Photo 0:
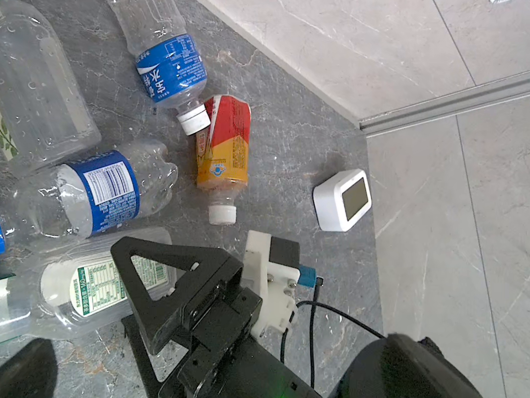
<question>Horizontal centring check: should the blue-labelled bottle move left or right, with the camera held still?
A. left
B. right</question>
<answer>B</answer>
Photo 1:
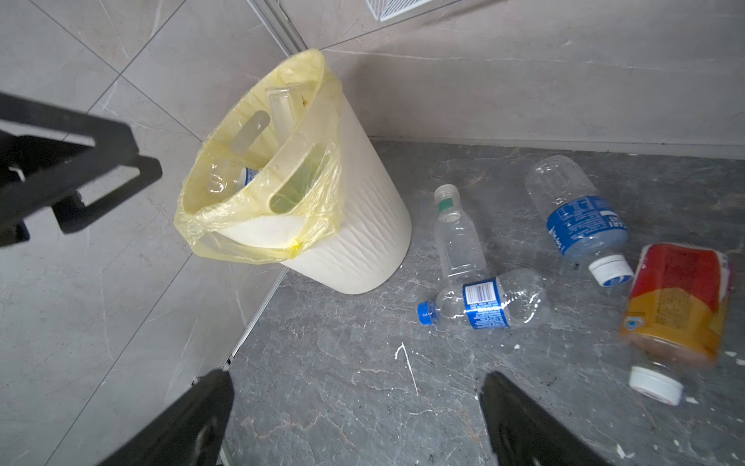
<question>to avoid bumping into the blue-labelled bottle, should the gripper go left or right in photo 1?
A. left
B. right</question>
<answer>A</answer>
